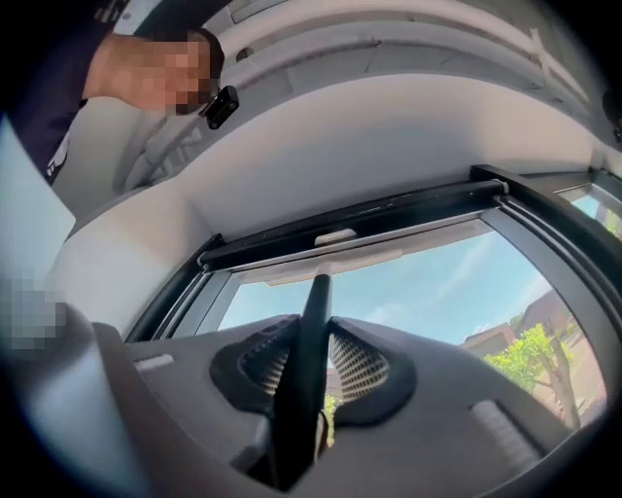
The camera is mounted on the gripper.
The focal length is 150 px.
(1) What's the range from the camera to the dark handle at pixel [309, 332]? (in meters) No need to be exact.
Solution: Around 0.10 m.
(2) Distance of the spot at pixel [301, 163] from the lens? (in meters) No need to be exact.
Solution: Around 0.32 m.
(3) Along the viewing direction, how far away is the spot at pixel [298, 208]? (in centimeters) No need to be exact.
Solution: Around 38 cm.
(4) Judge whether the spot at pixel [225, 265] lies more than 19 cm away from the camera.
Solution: Yes.
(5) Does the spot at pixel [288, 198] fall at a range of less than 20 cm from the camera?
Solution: No.
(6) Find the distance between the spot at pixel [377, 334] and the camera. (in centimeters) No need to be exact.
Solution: Around 8 cm.
